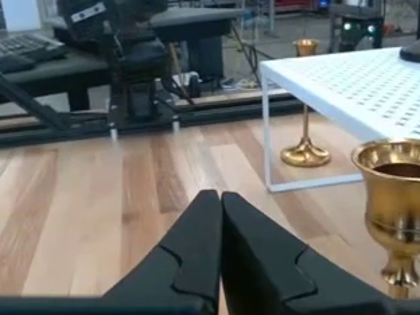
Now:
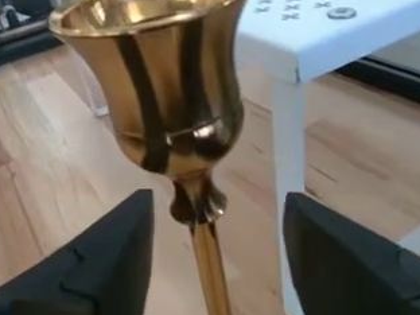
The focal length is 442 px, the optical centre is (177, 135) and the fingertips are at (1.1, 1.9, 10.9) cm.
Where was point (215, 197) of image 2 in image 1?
[414, 274]
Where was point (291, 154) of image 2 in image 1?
out of view
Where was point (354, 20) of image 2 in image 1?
out of view
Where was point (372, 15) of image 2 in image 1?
out of view
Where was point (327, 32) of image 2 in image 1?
out of view
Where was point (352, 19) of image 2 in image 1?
out of view
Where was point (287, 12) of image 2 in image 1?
out of view
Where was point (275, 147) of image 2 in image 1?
out of view
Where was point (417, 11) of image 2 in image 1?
out of view
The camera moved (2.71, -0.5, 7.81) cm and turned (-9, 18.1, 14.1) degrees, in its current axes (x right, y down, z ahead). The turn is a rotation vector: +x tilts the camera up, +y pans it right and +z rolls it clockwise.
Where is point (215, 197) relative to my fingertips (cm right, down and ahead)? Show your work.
In image 1: (414, 274)
Lens distortion: too large to triangulate
Depth ≈ 8.8 cm
Right of the camera = (x - centre x) × depth / focal length = (215 - 177) × 8.8 / 442 = 0.8 cm
Down from the camera = (y - centre y) × depth / focal length = (197 - 135) × 8.8 / 442 = 1.2 cm
Offset = (right, down, depth) - fingertips = (0.8, 1.2, 8.8) - (1.1, 1.9, 10.9) = (-0.3, -0.7, -2.1) cm
Would the fingertips close on that exact spot? maybe
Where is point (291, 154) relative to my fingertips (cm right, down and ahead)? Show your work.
In image 1: out of view, so can't triangulate
Depth ≈ 16.4 cm
Right of the camera = (x - centre x) × depth / focal length = (291 - 177) × 16.4 / 442 = 4.2 cm
Down from the camera = (y - centre y) × depth / focal length = (154 - 135) × 16.4 / 442 = 0.7 cm
Offset = (right, down, depth) - fingertips = (4.2, 0.7, 16.4) - (1.1, 1.9, 10.9) = (3.1, -1.2, 5.5) cm
Would the fingertips close on that exact spot? no
